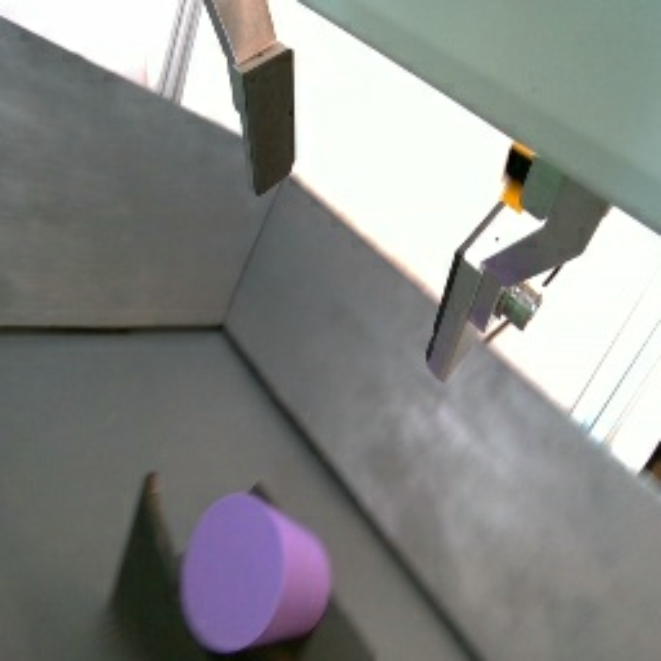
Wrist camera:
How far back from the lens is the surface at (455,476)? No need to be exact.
39 centimeters.
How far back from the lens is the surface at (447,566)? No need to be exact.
36 centimeters.
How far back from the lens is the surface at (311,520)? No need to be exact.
36 centimeters.
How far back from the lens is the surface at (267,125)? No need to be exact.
14 centimeters.
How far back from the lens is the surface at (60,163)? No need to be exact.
37 centimeters.
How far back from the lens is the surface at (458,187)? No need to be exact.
56 centimeters.
